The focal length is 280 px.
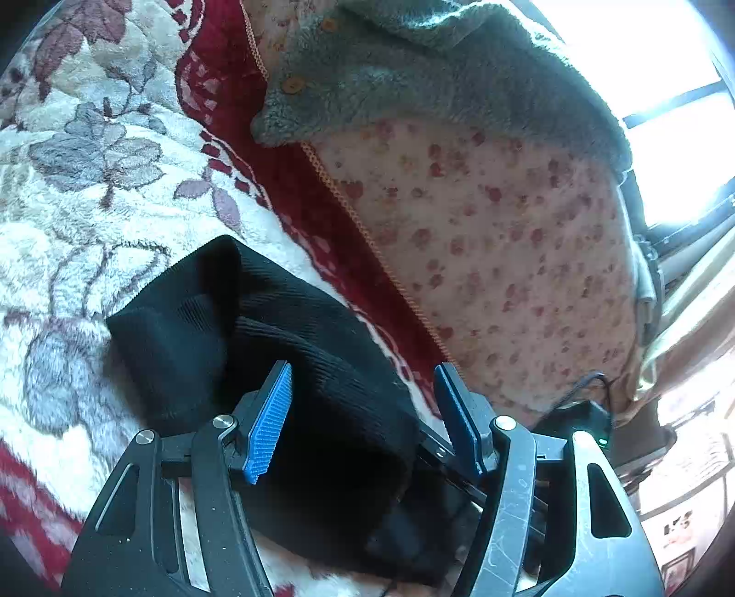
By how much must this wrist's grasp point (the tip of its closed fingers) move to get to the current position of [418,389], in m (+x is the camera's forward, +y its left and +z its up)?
(0.232, -0.074, -0.084)

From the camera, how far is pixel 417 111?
31.3 cm

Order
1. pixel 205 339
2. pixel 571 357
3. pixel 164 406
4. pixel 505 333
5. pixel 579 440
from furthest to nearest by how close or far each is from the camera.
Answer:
pixel 571 357, pixel 505 333, pixel 205 339, pixel 164 406, pixel 579 440

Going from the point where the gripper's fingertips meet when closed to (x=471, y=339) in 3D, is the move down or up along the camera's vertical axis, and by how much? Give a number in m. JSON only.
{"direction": "down", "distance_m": 0.030}

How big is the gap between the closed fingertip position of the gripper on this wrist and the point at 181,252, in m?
0.147

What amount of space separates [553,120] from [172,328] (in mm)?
553

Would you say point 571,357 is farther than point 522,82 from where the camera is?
Yes

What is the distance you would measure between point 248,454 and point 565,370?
29.26 inches

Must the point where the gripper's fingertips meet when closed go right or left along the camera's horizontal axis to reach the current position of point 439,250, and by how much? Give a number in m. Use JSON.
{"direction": "right", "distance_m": 0.109}

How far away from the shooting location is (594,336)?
0.514 meters

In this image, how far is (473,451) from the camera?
74 millimetres

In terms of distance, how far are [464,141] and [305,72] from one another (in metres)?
0.248

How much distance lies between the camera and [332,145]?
1.069 feet

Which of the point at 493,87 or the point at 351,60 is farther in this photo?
the point at 493,87

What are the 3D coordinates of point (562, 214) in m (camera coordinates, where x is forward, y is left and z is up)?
(0.397, -0.353, 0.155)

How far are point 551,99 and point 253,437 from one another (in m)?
0.549

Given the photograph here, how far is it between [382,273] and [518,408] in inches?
17.46

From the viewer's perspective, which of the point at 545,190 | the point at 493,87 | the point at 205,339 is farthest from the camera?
the point at 545,190

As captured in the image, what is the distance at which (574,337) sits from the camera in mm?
520

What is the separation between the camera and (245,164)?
11.12 inches

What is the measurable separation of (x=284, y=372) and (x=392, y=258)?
0.299 metres

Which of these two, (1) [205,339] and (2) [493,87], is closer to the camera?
(1) [205,339]

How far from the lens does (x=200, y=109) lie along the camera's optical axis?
236mm

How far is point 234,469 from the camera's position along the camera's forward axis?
63 mm

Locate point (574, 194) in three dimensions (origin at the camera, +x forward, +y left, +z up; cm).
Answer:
(38.2, -38.3, 19.5)

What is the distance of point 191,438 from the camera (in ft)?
0.239

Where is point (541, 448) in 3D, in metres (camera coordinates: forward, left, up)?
(0.069, -0.058, -0.048)
